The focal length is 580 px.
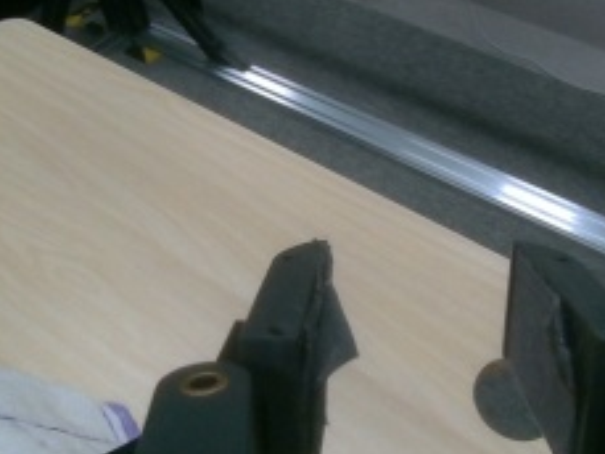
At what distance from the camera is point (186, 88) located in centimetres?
143.2

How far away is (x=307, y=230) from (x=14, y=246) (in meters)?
0.194

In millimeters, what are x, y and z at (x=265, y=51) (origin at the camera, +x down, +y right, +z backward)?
(-447, -88, -1500)

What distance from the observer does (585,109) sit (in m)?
1.301

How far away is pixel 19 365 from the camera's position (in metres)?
0.350

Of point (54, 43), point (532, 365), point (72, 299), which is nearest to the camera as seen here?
point (532, 365)

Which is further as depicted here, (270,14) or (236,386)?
(270,14)

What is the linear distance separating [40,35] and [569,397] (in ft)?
1.871

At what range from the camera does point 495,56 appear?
4.688 feet

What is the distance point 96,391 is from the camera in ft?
1.101

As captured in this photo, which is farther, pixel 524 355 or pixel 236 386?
pixel 524 355

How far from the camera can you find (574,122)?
127.7 centimetres

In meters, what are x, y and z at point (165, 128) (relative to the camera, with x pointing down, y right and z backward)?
(-0.076, -0.104, -0.462)

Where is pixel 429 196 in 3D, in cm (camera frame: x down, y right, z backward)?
(-6.4, 26.8, -118.7)

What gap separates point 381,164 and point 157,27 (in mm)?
737

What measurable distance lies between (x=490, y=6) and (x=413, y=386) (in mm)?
1490

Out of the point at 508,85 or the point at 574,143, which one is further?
the point at 508,85

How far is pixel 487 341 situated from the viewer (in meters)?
0.334

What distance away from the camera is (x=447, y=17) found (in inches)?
60.50

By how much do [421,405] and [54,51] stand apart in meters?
0.432

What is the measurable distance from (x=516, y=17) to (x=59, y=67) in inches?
53.20

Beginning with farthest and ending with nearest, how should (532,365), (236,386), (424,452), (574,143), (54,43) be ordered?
(574,143)
(54,43)
(424,452)
(532,365)
(236,386)

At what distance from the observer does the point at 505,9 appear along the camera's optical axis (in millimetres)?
1545
